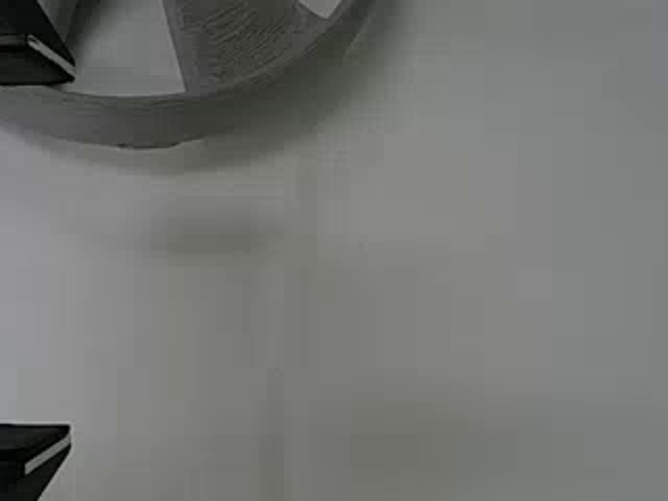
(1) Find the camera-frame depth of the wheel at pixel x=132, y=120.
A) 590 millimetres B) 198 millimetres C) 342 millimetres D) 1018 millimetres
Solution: B) 198 millimetres
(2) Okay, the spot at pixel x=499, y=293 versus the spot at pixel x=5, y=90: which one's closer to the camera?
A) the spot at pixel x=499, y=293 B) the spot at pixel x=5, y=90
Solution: B) the spot at pixel x=5, y=90
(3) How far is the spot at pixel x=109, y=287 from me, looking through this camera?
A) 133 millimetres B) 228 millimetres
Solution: B) 228 millimetres
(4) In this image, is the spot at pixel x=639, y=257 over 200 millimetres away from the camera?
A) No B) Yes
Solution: B) Yes
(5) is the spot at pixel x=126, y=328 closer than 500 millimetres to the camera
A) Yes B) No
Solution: A) Yes
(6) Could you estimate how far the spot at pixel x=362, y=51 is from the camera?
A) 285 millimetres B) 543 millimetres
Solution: A) 285 millimetres
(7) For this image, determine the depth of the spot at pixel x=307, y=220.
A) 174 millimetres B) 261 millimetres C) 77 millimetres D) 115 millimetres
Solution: B) 261 millimetres
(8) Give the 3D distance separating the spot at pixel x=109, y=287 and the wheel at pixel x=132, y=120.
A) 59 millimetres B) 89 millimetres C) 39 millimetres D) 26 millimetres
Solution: B) 89 millimetres
